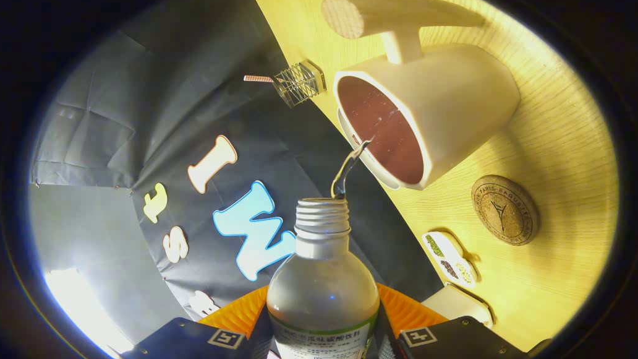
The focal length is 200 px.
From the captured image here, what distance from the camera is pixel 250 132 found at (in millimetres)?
793

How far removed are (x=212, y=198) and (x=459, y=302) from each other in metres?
0.932

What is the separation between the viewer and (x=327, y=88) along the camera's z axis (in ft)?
1.531

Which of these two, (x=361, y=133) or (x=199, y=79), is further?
(x=199, y=79)

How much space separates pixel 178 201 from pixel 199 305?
24.75 inches

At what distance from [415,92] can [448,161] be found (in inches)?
1.69

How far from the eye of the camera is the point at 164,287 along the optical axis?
80.7cm

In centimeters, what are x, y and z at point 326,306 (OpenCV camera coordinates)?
(0.3, 6.8, 7.8)

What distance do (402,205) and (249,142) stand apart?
628 mm

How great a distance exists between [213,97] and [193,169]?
411 mm

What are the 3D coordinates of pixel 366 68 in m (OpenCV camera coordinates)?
(0.022, -0.061, 0.080)

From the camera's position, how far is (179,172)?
2.841 feet

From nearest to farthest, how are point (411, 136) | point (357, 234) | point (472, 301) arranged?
1. point (411, 136)
2. point (472, 301)
3. point (357, 234)

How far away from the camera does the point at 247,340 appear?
58 mm

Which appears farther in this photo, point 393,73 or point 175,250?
point 175,250

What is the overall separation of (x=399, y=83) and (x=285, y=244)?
67.7cm

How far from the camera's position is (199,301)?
2.336ft

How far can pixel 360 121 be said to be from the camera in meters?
0.141

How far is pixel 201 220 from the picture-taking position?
2.534ft

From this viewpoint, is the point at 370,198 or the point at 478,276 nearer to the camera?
the point at 478,276

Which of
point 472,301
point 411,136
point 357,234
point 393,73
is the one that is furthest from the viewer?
point 357,234

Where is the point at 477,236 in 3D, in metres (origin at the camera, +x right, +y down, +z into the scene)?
(0.247, 0.091, 0.232)

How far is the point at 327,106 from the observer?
22.46 inches
